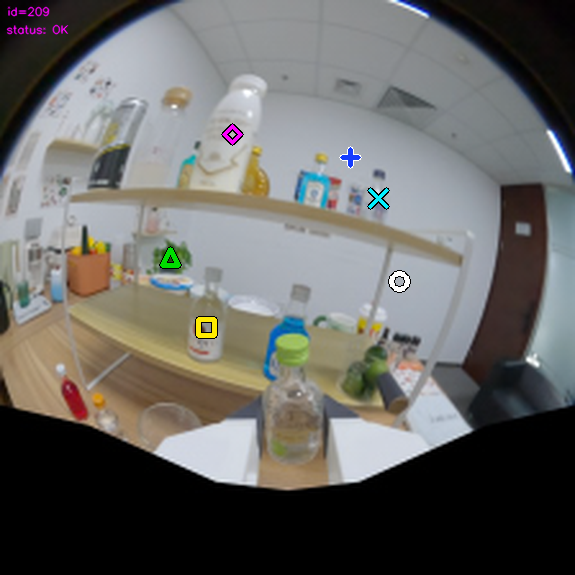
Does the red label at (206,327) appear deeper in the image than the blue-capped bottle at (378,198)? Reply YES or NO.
NO

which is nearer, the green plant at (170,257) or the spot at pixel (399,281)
The green plant at (170,257)

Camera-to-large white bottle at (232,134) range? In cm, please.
About 16.2 cm

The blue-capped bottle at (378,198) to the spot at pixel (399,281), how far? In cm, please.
About 198.9 cm

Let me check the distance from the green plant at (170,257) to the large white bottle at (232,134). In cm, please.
About 137.4 cm

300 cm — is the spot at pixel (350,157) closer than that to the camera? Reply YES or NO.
YES

